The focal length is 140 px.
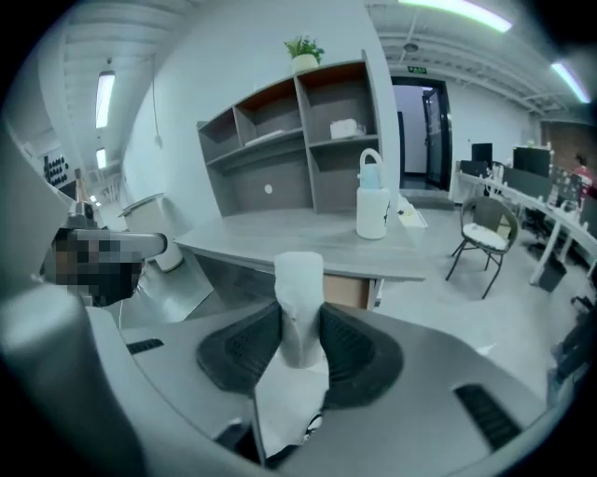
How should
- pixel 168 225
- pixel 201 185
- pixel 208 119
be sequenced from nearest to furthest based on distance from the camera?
pixel 208 119 < pixel 201 185 < pixel 168 225

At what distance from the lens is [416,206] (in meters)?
2.44

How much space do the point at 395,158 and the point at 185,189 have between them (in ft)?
5.09

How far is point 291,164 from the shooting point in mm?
625

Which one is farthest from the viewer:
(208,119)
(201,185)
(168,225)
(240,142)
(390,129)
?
(168,225)

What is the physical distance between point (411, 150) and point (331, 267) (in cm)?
410.9

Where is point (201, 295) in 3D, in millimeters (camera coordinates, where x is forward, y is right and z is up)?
(801, -665, -410)

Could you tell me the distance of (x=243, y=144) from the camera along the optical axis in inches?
21.56

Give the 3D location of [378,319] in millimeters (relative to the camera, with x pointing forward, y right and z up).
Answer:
(71, 48, -51)

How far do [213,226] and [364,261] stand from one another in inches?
28.30

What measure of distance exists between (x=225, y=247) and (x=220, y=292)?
1.787ft

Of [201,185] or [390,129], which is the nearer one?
[390,129]

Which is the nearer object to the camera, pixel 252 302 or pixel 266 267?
pixel 266 267

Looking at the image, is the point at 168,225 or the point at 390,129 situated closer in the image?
the point at 390,129

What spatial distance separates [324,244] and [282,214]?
1.129ft

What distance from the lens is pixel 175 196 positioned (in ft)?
3.85

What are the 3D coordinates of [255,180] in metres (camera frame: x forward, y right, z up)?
(0.745, -0.248, 0.313)

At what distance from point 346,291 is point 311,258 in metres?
0.32

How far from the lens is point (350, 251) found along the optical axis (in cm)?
31.3

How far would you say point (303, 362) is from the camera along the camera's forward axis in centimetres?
10.0

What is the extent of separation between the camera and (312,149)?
478mm

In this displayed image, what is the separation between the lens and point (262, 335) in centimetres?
8.2

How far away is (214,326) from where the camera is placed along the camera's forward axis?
0.198 ft
